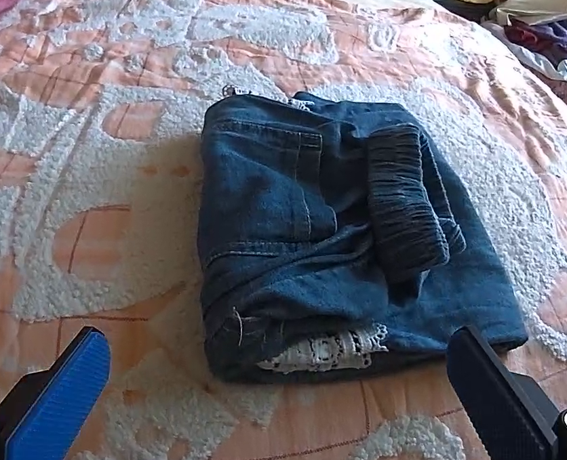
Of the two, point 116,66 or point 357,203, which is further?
point 116,66

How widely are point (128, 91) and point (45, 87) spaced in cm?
8.1

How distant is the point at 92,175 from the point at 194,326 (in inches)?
5.33

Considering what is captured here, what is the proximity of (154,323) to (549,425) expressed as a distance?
18.8cm

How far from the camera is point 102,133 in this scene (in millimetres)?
297

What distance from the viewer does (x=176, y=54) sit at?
15.30 inches

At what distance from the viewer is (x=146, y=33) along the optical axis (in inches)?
17.12

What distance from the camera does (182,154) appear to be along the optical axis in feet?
0.971

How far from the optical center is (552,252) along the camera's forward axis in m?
0.294

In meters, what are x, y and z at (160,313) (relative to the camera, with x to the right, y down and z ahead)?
(-0.065, 0.044, 0.212)

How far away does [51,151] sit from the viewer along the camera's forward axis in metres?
0.276

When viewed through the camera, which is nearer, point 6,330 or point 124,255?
point 6,330

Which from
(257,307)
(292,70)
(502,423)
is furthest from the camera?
(292,70)

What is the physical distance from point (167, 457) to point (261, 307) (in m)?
0.091

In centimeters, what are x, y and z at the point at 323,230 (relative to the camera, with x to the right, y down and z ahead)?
(1.9, 0.0, 20.0)

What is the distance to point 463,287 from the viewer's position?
0.799ft

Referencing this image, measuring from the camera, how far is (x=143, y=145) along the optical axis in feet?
0.971

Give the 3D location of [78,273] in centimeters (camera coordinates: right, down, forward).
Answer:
(-11.6, 2.5, 21.6)

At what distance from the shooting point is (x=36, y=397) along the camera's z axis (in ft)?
0.239

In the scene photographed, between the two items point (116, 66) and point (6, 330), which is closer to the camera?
point (6, 330)

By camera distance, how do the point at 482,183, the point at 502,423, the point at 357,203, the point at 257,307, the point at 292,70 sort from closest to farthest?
the point at 502,423 → the point at 257,307 → the point at 357,203 → the point at 482,183 → the point at 292,70

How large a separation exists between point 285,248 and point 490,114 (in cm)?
38.7

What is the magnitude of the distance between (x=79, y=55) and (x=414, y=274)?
1.245 ft
